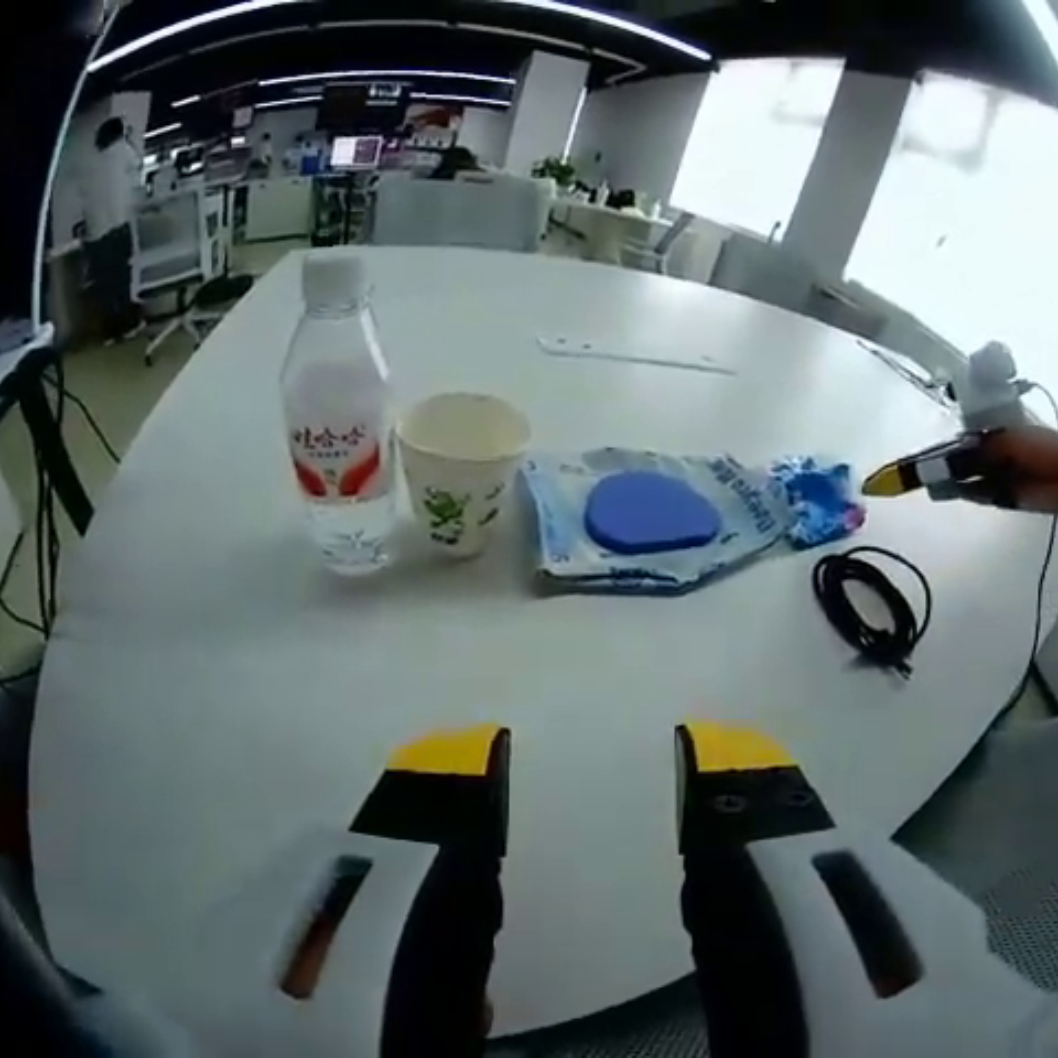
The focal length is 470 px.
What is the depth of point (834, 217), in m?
2.24
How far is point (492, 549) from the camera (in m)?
0.29
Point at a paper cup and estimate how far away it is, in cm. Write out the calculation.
Position in the image: (463, 439)
Edge pixels: (425, 534), (477, 395)
Span in pixels = sqrt((477 - 425)^2 + (534 - 395)^2) = 148 px
Real span: about 8.6 cm
Distance from the camera = focal length * real span / span in pixels = 470 * 8.6 / 148 = 27.3 cm
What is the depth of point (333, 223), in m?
3.35
